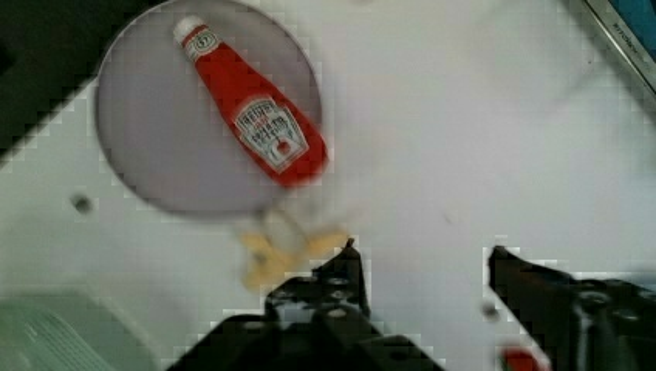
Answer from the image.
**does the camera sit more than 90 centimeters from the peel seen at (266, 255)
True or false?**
false

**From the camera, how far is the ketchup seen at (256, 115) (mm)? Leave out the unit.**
466

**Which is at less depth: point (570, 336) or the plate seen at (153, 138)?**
point (570, 336)

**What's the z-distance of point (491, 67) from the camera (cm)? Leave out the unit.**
55

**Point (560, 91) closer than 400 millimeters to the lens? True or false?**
false

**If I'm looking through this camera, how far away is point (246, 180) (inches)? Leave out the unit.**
21

